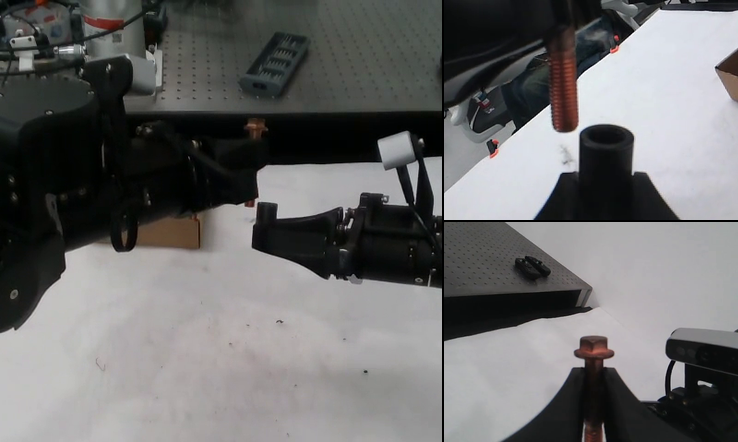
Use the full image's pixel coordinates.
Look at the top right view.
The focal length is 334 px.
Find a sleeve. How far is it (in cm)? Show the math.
Position in the image: (606, 162)
Edge pixels: (578, 179), (631, 181)
Apparent span = sqrt((631 - 578)^2 + (181 - 179)^2) = 53 px
Real span: about 1.7 cm
Distance = focal length * real span / apparent span = 334 * 1.7 / 53 = 10.7 cm
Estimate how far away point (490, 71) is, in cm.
13.8
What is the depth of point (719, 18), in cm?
57.0
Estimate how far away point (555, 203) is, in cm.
9.1
